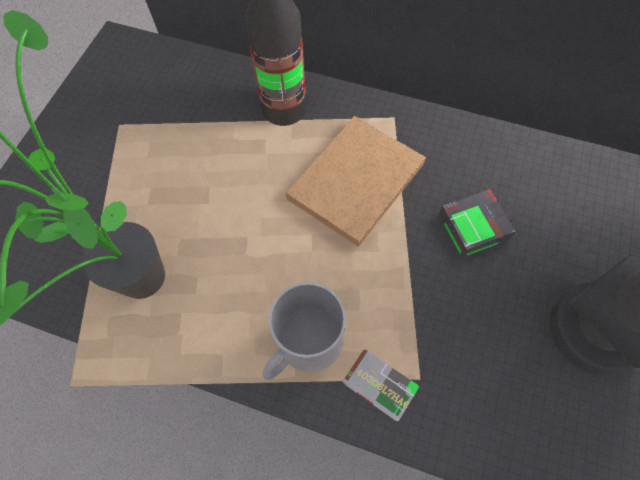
### The surface at column 367, row 139: more than 40 cm from the lens or not?
A. No B. Yes
B.

### how far away is the surface at column 482, row 71 from the mug near column 306, row 329
A. 91.0 cm B. 59.0 cm
B.

### distance camera the mug near column 306, row 329
A. 136.3 cm B. 67.5 cm
B.

### Determine whether the surface at column 482, row 71 or the surface at column 370, row 186 is closer to the camera.
A. the surface at column 482, row 71 B. the surface at column 370, row 186
B.

### From where the camera is, is the surface at column 1, row 464 the more distant one compared to the box near column 355, row 180?
A. Yes B. No
A.

### Estimate the camera's range to the card near column 380, row 385.
A. 137.5 cm B. 64.5 cm
B.

### Camera-to-surface at column 231, row 467 range?
A. 63.8 cm B. 119.1 cm
B.

### camera distance: the surface at column 15, row 306 less than the surface at column 322, row 197?
A. No B. Yes
B.

